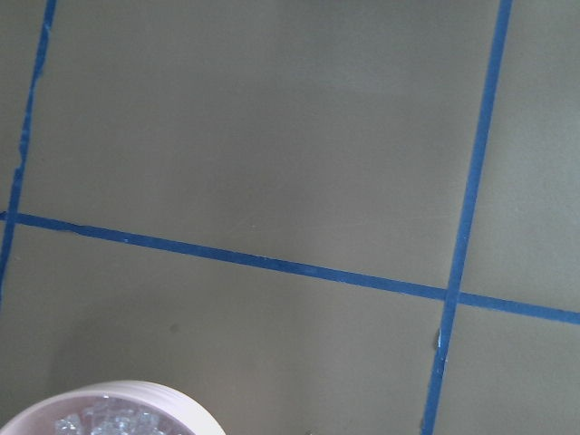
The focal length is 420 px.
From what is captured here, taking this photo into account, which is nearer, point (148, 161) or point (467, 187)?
point (467, 187)

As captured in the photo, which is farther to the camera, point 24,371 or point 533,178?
point 24,371

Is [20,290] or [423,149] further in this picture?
[20,290]

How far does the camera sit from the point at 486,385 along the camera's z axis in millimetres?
353

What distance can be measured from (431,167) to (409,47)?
105 millimetres

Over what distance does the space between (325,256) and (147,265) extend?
6.33 inches

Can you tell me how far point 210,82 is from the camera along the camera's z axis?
0.375 meters

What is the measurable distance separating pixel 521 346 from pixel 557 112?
0.199 metres

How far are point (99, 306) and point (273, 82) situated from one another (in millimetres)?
256

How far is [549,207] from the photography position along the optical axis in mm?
350

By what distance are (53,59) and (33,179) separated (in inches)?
4.46

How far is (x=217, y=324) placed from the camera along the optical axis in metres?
0.372

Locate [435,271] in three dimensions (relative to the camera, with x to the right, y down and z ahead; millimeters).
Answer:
(123, 47, 357)

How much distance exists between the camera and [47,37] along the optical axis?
1.274 ft

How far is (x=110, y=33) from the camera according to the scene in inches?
15.09

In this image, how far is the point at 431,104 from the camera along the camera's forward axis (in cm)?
35.8

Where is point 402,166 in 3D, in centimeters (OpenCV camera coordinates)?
(9.6, -4.3, 36.0)

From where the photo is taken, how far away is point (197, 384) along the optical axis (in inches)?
14.70

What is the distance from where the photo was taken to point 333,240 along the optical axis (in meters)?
0.364

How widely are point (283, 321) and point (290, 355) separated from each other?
3.1 cm

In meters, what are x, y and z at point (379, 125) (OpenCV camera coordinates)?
(0.076, -0.078, 0.362)
